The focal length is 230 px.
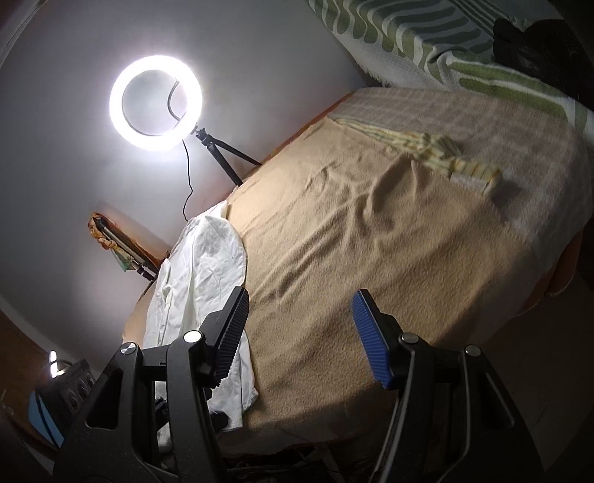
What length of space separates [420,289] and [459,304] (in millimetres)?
34

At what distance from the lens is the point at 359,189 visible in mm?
256

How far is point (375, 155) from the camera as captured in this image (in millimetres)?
284

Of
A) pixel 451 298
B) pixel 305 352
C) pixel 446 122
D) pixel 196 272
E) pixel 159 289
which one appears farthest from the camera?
pixel 159 289

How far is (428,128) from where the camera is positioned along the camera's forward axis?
0.841ft

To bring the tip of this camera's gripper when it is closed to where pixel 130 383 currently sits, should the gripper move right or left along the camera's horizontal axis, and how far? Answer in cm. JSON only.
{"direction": "left", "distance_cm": 5.1}

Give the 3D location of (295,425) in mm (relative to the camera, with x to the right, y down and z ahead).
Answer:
(-2, 155, 141)

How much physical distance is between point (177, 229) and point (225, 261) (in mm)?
460

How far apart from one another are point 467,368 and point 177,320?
44.0 centimetres

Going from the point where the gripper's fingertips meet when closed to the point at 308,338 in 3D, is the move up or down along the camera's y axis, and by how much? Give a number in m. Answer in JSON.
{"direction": "down", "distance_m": 0.052}

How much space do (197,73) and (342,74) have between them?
0.424m

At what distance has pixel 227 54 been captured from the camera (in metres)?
0.460

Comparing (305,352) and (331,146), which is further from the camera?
(331,146)

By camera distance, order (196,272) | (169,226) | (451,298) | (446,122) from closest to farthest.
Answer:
(451,298), (446,122), (196,272), (169,226)

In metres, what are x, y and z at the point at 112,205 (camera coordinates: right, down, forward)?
(-0.614, -0.099, 0.578)

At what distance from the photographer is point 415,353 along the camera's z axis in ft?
0.207

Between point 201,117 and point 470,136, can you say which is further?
point 201,117

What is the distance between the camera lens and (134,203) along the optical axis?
1.985ft

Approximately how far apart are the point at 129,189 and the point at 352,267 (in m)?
0.710

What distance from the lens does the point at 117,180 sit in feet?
1.787

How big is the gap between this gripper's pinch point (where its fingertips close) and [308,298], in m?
0.089

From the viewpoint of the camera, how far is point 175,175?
1.981 feet

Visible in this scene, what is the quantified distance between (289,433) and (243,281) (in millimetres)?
202

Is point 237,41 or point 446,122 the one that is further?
point 237,41

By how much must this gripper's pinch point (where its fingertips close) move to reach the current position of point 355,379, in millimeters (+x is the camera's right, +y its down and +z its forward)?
(41, 69, 13)

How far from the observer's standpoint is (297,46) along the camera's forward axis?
49.2 centimetres

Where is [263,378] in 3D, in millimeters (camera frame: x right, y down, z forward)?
(-33, 135, 187)
